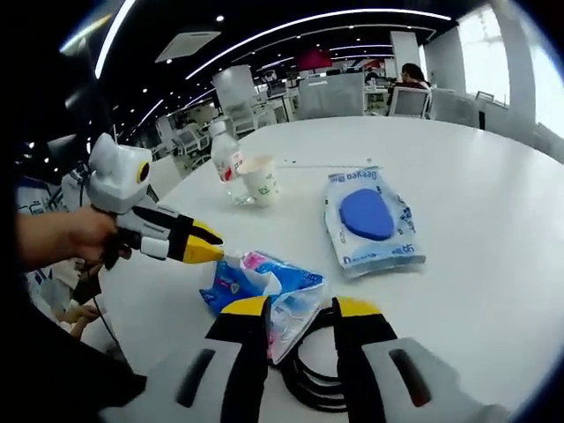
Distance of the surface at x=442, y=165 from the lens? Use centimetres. Roughly 35.7 cm
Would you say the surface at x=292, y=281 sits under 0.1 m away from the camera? Nope
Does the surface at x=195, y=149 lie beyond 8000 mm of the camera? Nope
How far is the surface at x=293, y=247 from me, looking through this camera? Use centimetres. Roughly 27.2 cm
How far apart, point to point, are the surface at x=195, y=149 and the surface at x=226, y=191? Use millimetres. Roughly 3843 mm
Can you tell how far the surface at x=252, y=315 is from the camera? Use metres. Roughly 0.082 m
